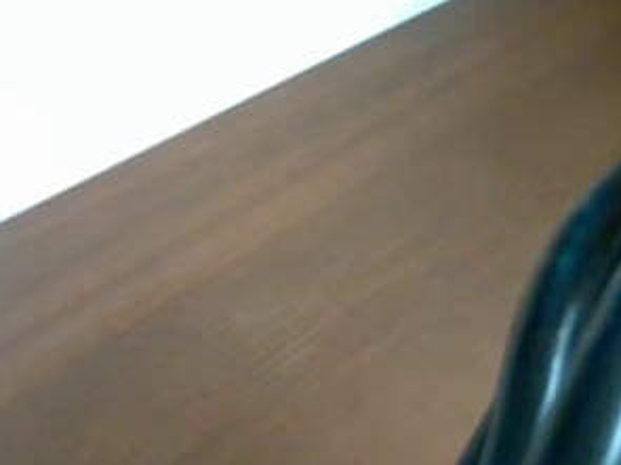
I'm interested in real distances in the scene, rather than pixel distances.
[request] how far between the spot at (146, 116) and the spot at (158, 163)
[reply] 1.5 in
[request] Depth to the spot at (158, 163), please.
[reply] 24.2 in
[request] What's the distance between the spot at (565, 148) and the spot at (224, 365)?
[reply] 13.5 in
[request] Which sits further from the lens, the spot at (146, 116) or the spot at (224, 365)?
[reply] The spot at (146, 116)
